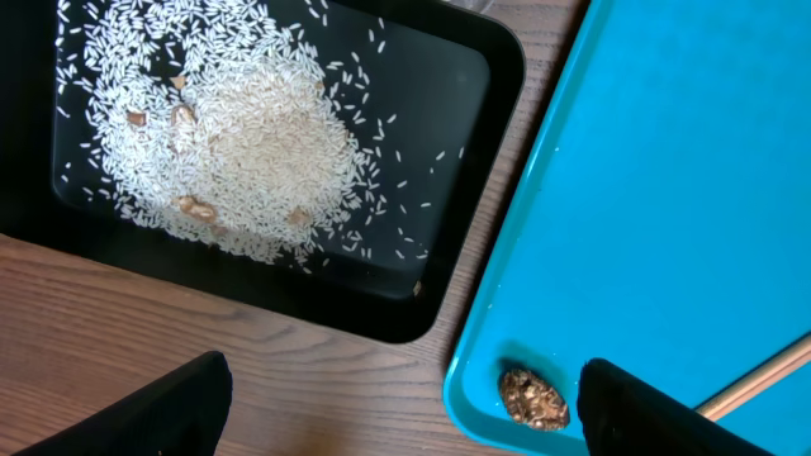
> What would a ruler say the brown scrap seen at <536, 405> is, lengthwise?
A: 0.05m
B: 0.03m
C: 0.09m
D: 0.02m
A
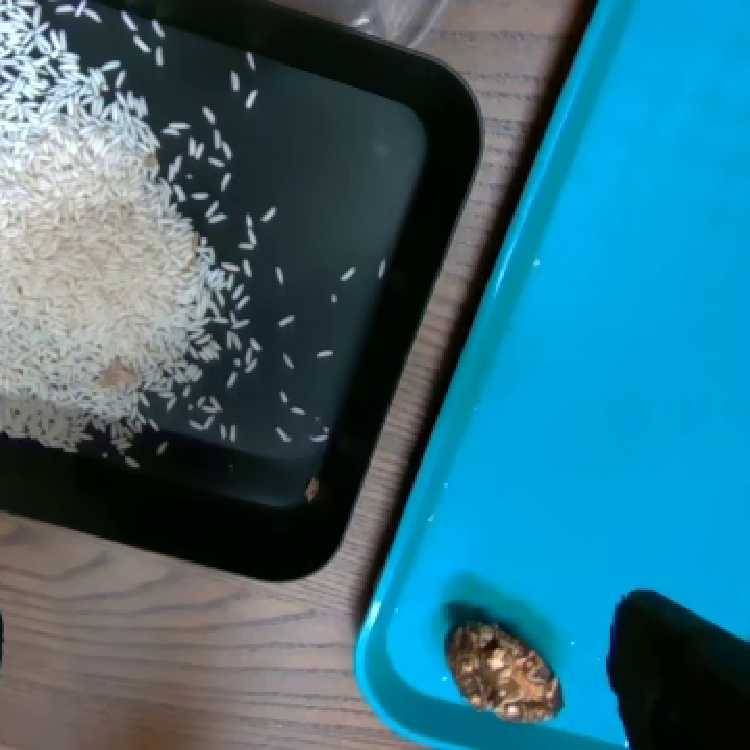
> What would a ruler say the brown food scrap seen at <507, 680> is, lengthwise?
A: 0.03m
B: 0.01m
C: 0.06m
C
